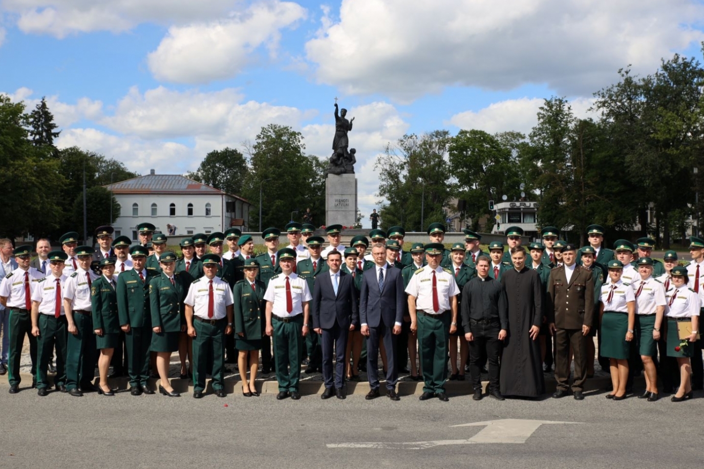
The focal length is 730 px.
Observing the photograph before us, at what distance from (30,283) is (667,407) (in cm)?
816

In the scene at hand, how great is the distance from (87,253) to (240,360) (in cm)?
242

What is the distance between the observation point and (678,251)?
56855mm

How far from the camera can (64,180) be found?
67.7m

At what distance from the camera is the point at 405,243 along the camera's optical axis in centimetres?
4359

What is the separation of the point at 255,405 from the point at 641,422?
4.37 m

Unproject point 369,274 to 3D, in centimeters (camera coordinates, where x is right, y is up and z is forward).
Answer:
(23, -51, 932)

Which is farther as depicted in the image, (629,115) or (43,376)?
(629,115)

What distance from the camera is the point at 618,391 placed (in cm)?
911

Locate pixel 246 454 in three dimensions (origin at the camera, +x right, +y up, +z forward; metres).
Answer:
(-0.95, -1.97, 6.52)

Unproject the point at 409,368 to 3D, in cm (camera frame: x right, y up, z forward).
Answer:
(86, -202, 1097)

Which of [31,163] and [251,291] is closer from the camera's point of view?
[251,291]

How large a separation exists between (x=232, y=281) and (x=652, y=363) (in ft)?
19.3

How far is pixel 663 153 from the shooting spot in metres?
58.1

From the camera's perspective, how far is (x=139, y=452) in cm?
659

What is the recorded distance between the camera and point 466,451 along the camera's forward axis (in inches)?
261

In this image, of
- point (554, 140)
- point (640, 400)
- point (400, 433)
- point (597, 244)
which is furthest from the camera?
point (554, 140)

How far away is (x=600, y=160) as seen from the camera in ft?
206

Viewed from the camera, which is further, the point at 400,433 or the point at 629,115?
the point at 629,115

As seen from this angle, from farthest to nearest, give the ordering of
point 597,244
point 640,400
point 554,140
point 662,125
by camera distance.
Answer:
point 554,140 > point 662,125 > point 597,244 > point 640,400

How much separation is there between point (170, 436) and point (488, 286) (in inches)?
166

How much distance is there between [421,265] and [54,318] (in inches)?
191

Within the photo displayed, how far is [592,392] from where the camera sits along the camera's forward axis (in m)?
9.43
